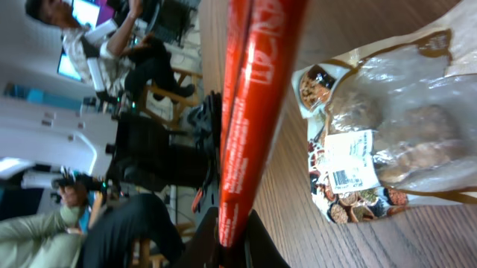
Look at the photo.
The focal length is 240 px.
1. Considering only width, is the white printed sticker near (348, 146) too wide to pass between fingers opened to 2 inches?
no
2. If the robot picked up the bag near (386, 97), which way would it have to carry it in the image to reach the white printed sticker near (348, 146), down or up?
down
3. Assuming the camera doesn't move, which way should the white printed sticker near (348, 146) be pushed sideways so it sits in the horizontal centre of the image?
left
